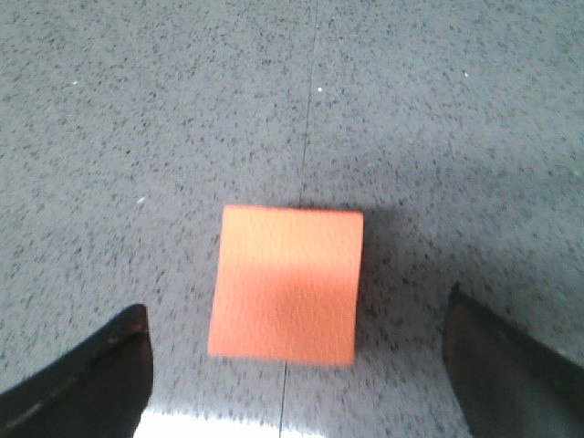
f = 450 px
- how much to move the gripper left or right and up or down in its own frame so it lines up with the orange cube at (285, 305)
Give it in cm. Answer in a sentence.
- Move the gripper 0.5 cm left and 3.0 cm down.
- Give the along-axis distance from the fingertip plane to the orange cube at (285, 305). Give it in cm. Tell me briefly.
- Around 5.9 cm forward.
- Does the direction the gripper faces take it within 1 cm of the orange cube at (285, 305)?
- No
